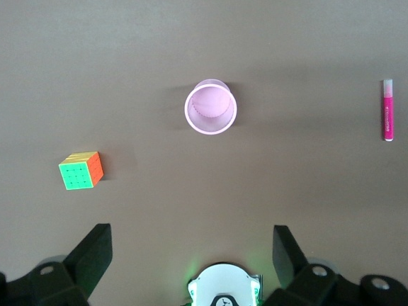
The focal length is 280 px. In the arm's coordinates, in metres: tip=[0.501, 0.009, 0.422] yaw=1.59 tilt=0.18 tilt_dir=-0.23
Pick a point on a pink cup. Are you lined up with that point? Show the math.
Pink cup: at (210, 108)
Going straight down, the gripper lands at: (213, 115)
Offset right in the image ≈ -0.006 m
Offset up in the image ≈ 0.014 m
Image right, in the arm's axes = (cos(yaw), sin(yaw)) = (cos(1.59), sin(1.59)) = (-0.019, 1.000)
Image up, in the arm's axes = (-sin(yaw), cos(yaw)) = (-1.000, -0.019)
Move = offset right * image right + offset up * image up = -0.006 * (-0.019, 1.000) + 0.014 * (-1.000, -0.019) = (-0.014, -0.006) m
Target = tip + move = (0.501, 0.009) + (-0.014, -0.006) = (0.487, 0.003) m
Distance to move = sqrt((-0.014)^2 + (-0.006)^2) = 0.015 m
Lined up (within 0.02 m)? 0.015 < 0.02, so yes
